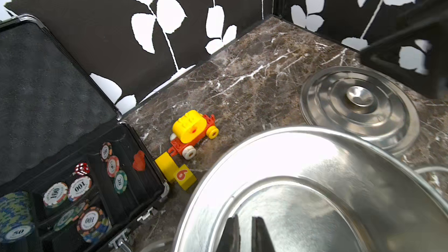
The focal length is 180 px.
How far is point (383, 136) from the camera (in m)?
0.39
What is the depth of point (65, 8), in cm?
31.4
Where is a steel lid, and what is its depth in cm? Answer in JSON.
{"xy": [351, 101], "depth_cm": 41.5}
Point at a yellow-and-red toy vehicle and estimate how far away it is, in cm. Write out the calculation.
Pixel: (193, 126)
Opposite edges: (178, 119), (198, 142)
Apparent size = sqrt((198 - 178)^2 + (142 - 119)^2) = 30 px
True size: about 6.2 cm
Distance from the camera = focal length * true size / apparent size = 180 * 6.2 / 30 = 37.2 cm
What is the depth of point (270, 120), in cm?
43.1
